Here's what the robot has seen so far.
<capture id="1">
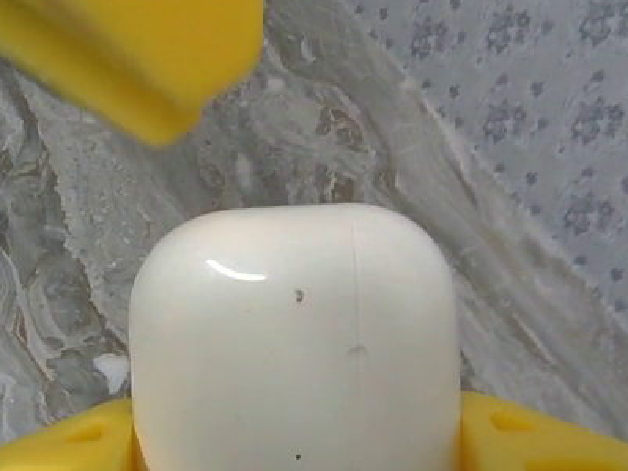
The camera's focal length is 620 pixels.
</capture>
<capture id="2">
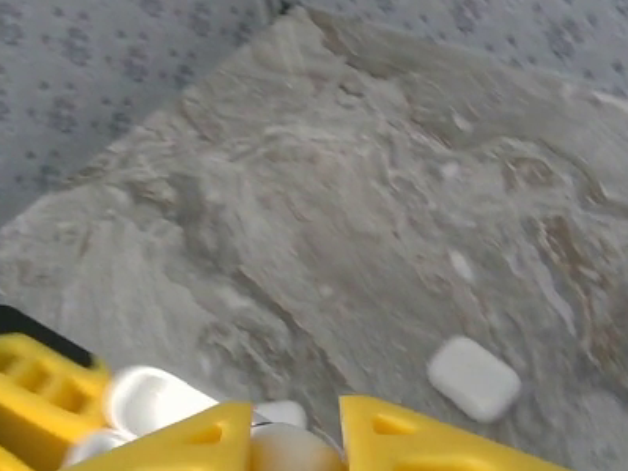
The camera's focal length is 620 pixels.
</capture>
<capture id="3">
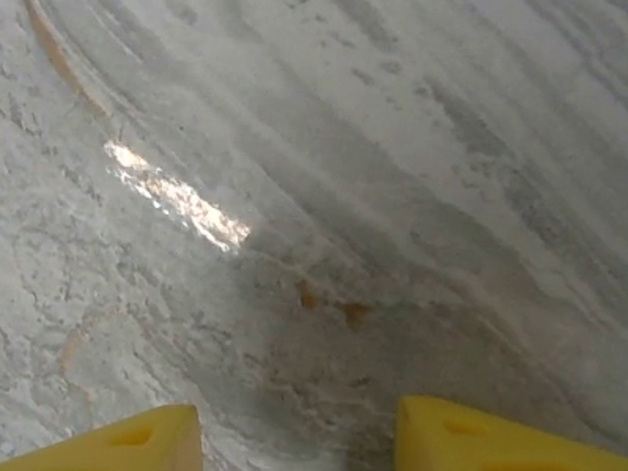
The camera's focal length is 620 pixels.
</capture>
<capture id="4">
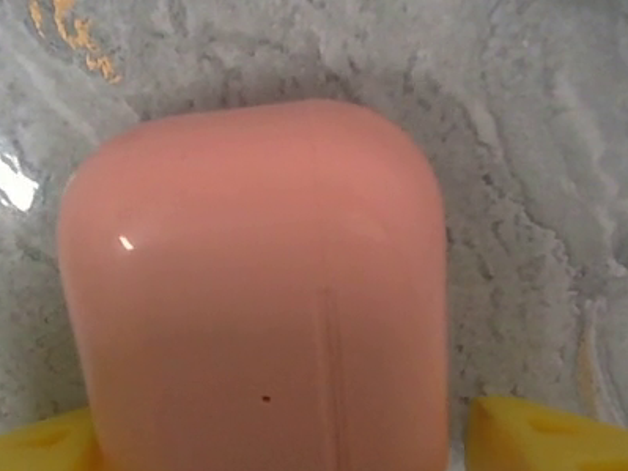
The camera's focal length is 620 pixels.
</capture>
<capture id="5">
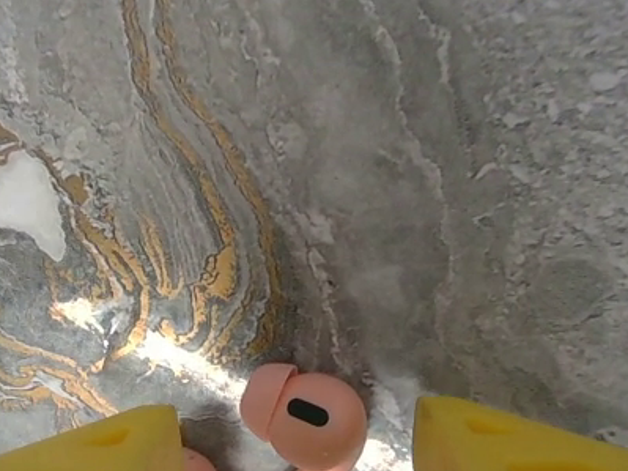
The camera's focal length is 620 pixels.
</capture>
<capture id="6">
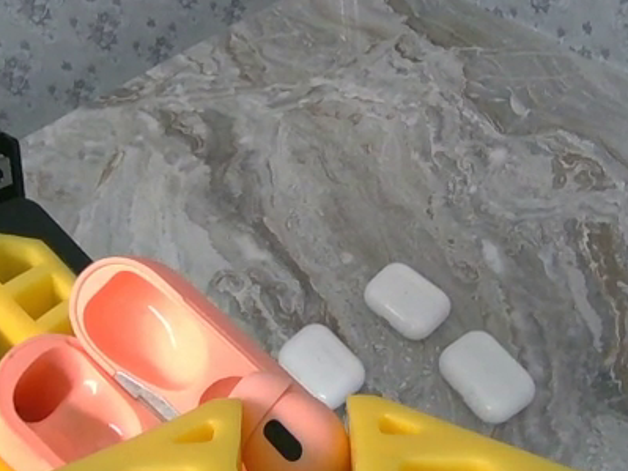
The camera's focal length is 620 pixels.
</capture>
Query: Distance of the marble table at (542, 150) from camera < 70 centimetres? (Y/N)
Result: Y.
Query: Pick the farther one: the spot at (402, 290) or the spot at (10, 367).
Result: The spot at (402, 290).
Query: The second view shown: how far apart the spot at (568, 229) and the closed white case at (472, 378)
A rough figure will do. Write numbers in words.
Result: Seventeen centimetres.
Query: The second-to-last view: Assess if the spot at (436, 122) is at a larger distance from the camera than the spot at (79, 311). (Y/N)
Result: N.
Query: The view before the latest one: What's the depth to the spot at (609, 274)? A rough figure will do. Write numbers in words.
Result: Ten centimetres.
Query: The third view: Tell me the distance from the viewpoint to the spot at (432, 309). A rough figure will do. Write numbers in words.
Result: Nine centimetres.
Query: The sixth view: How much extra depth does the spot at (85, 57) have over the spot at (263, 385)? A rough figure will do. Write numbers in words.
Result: Sixty centimetres.
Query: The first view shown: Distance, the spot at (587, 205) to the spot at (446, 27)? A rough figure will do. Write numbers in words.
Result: Twenty-two centimetres.
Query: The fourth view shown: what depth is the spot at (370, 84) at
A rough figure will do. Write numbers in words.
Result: Eight centimetres.
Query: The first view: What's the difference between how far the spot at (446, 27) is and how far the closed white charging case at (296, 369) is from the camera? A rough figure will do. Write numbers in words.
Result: Fifty-three centimetres.
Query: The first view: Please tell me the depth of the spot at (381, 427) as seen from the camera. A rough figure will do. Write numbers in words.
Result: Eight centimetres.
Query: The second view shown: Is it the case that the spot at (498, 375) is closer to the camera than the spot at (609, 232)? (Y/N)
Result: Y.
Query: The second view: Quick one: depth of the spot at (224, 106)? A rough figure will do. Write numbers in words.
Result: Seventy-three centimetres.
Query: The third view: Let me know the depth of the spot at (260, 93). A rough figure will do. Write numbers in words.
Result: Nine centimetres.
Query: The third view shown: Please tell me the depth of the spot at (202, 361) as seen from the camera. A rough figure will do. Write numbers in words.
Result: Ten centimetres.
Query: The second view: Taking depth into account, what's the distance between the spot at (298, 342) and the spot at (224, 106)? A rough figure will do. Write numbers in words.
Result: Thirty-four centimetres.
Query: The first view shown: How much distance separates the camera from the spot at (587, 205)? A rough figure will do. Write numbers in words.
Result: Fifty-seven centimetres.
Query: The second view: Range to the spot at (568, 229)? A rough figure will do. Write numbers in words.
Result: Fifty-two centimetres.
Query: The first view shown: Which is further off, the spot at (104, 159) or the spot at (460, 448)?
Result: The spot at (104, 159).
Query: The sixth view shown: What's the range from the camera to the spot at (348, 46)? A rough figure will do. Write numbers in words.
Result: Sixty-eight centimetres.
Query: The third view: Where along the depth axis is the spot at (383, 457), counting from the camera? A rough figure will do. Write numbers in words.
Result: Ten centimetres.
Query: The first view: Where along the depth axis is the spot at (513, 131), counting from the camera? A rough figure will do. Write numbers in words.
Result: Fifty-nine centimetres.
